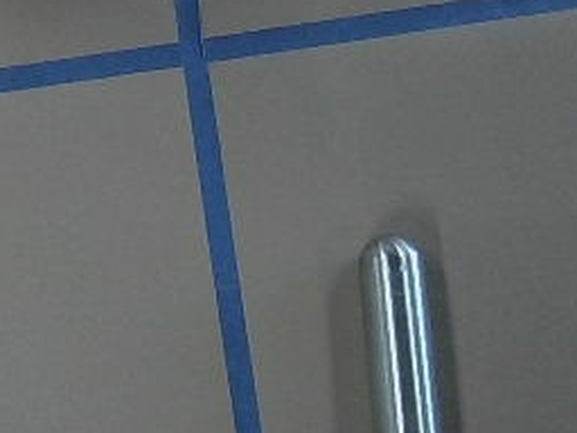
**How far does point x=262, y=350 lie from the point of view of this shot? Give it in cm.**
40.8cm

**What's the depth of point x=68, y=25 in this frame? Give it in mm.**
405mm

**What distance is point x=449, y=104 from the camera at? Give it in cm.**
42.0cm

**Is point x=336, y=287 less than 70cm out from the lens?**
Yes

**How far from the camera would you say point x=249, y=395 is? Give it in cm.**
40.7cm

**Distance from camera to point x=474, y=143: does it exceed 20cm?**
Yes

